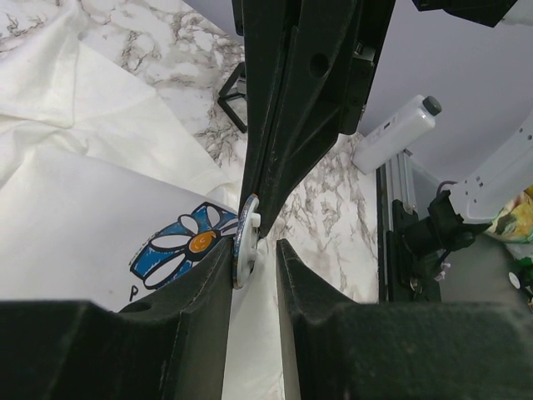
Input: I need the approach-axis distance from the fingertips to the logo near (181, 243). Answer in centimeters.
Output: ~2.6 cm
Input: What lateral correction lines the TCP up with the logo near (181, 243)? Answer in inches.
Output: 1.8 in to the left
